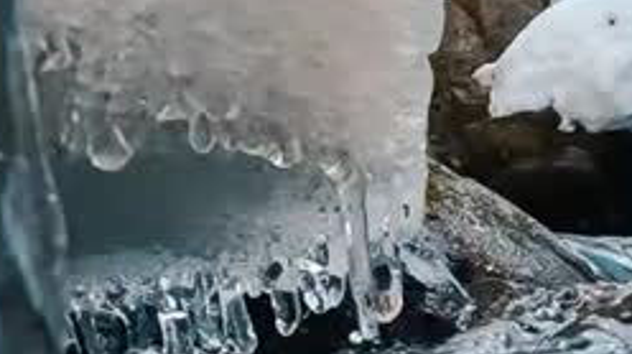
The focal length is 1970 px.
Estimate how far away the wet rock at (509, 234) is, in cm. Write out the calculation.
Opposite edges: (430, 158), (562, 291)
Physical span ≈ 31.7 cm
Apparent span = √((562 − 430)² + (291 − 158)²) = 187 px
Depth = focal length × physical span / apparent span = 1970 × 31.7 / 187 = 334.0 cm
